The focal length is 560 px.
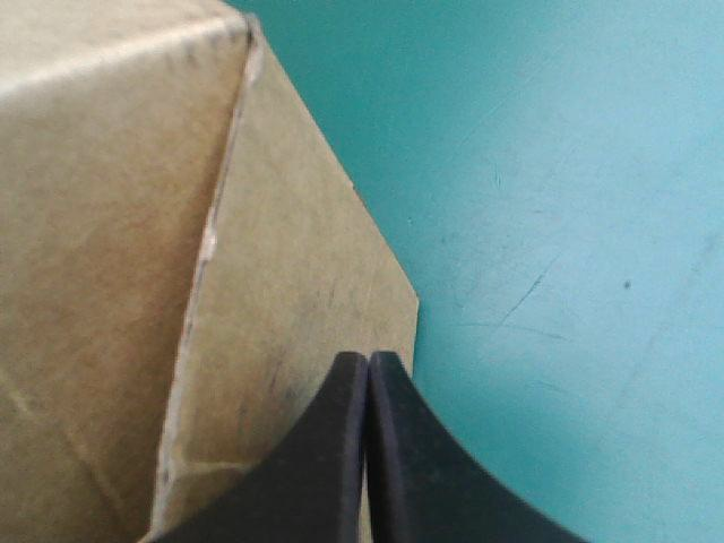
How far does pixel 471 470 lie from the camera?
3.00 inches

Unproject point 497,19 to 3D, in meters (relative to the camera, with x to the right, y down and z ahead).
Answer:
(0.071, -0.117, 0.293)

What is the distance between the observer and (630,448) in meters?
0.233

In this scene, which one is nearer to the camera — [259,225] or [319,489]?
[319,489]

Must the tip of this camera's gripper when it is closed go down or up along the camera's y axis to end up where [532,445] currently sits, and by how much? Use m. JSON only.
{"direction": "down", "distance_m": 0.054}

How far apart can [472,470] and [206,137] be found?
0.066m

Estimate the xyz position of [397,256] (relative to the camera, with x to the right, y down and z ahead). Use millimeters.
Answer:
(18, 5, 277)

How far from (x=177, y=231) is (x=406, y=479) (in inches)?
2.06

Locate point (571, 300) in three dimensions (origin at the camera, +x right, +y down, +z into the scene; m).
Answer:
(0.094, 0.025, 0.251)

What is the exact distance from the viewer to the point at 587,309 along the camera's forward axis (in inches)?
9.80

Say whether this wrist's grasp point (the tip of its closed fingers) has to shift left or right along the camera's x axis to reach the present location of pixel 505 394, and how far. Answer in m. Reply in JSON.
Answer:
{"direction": "right", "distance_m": 0.063}

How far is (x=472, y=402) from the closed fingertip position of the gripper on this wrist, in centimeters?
14.4

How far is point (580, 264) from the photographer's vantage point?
10.00 inches

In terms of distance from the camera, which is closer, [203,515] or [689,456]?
[203,515]

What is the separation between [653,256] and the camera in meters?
0.247

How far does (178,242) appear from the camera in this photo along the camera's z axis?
0.093 m

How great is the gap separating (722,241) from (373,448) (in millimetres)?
212

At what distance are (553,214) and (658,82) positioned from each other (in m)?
0.079

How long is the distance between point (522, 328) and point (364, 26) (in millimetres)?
184

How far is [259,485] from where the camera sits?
0.071 meters

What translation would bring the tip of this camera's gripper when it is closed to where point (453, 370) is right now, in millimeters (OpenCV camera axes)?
(41, 26, 135)

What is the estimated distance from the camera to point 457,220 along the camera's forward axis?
10.76 inches

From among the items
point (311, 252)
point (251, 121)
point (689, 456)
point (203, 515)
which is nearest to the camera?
point (203, 515)

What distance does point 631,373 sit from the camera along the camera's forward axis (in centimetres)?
23.9

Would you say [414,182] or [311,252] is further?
[414,182]

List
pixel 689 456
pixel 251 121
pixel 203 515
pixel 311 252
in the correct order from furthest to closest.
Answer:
pixel 689 456, pixel 311 252, pixel 251 121, pixel 203 515
